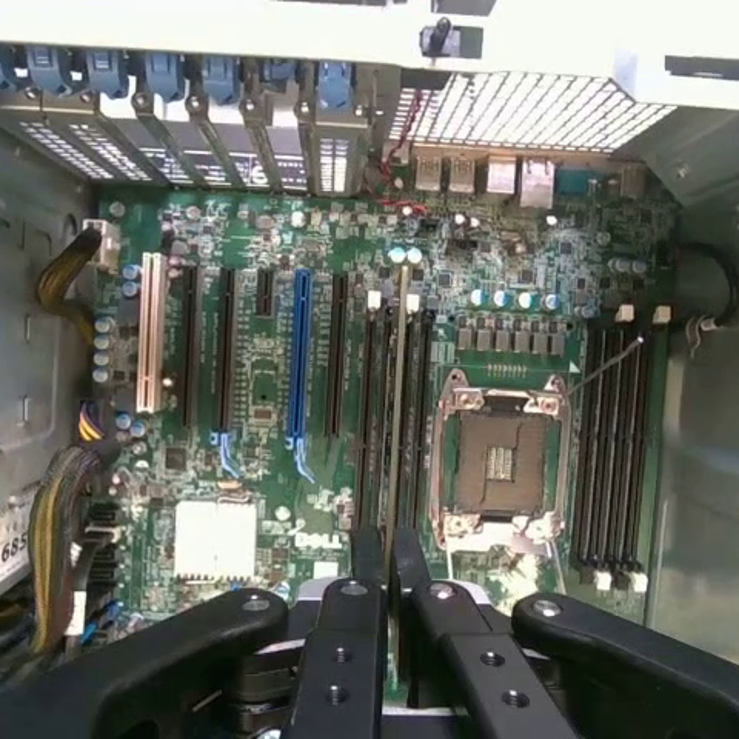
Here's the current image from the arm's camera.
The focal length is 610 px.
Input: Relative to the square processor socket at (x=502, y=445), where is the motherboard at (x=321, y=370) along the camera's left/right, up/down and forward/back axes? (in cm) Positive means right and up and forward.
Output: (-10, 4, 0)
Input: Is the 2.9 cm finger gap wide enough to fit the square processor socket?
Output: No
